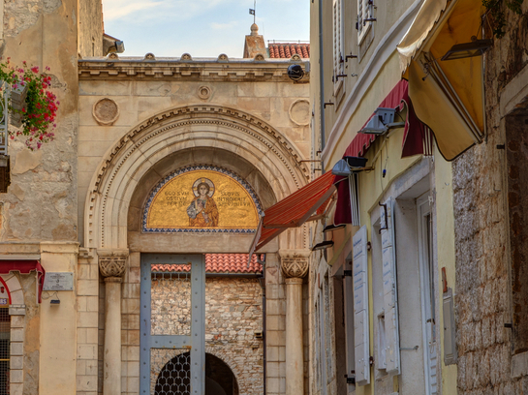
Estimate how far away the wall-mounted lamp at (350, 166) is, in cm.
1327.0
